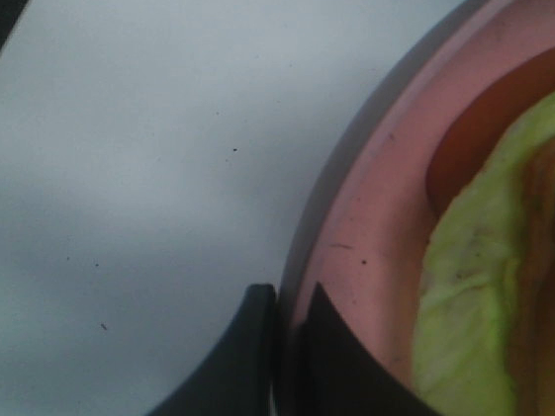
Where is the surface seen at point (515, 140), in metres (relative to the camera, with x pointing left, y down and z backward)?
(-0.060, -0.017, -0.125)

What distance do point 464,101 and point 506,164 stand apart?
2.0cm

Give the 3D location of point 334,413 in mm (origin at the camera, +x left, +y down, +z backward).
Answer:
(-8, 28, -68)

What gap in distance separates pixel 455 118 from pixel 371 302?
5.2 cm

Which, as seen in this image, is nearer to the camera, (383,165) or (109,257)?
(383,165)

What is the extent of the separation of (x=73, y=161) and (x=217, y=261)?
0.264ft

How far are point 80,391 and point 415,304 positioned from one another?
0.571 feet

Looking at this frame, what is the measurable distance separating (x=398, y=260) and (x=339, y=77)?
134 millimetres

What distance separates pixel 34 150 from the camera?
7.95 inches

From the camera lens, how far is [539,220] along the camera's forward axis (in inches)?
4.99

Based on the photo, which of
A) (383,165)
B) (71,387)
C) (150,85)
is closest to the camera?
(383,165)

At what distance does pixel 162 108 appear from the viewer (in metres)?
0.21

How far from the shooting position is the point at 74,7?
0.632ft

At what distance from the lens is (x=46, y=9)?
190mm

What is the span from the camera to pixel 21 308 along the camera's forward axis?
217mm

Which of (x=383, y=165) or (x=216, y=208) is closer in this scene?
(x=383, y=165)

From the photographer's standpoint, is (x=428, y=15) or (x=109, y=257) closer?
(x=109, y=257)

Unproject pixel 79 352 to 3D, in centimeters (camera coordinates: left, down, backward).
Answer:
(9.1, 6.6, -23.1)

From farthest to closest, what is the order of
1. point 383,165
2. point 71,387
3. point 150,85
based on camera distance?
point 71,387 > point 150,85 > point 383,165

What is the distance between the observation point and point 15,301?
21.5 cm

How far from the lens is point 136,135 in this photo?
0.21 m

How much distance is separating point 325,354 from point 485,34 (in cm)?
8.0

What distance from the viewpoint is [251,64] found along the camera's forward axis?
223mm
